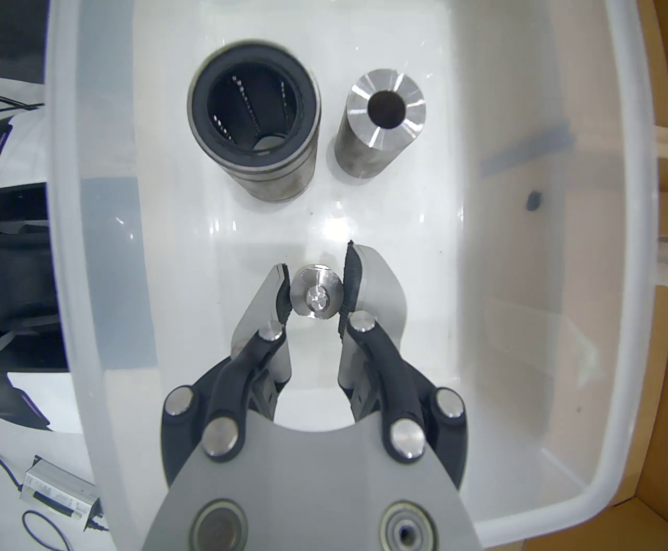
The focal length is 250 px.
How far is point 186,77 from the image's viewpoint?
6.04 inches

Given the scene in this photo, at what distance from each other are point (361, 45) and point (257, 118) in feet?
0.315

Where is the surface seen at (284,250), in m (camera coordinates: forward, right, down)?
(0.168, -0.027, -0.010)

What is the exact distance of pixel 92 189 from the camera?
15.6cm

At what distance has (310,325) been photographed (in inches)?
6.86

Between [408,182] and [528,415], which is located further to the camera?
[408,182]

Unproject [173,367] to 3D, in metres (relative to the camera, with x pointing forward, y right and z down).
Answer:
(0.169, -0.105, 0.070)

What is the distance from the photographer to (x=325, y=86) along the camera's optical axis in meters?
0.160

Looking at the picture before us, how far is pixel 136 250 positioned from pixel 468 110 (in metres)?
0.238

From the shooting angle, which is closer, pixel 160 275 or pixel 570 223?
pixel 570 223

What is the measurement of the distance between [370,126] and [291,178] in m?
0.044

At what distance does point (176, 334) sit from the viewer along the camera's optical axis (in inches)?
6.57

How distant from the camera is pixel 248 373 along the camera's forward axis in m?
0.074

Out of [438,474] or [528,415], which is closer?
[438,474]

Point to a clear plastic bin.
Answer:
(625, 207)

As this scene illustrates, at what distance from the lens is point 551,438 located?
0.358 ft

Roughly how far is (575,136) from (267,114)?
0.140m

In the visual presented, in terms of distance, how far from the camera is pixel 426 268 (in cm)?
17.5
